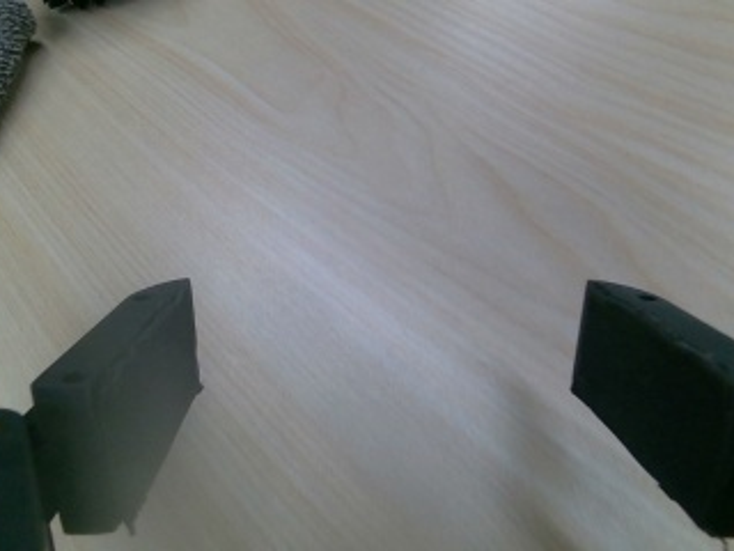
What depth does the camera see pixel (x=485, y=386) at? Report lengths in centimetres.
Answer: Approximately 12.9 centimeters.
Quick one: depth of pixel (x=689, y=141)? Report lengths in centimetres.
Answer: Pixel (x=689, y=141) sits about 16.2 centimeters away.
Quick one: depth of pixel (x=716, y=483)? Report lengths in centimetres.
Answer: About 6.8 centimeters.
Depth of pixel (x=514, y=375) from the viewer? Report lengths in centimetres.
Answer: 13.0 centimeters from the camera.
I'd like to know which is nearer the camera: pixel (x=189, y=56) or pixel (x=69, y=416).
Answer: Pixel (x=69, y=416), by the look of it.
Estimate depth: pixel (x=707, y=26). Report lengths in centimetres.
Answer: 18.6 centimeters or so.
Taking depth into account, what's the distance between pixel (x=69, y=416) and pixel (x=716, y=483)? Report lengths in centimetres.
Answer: About 8.4 centimeters apart.
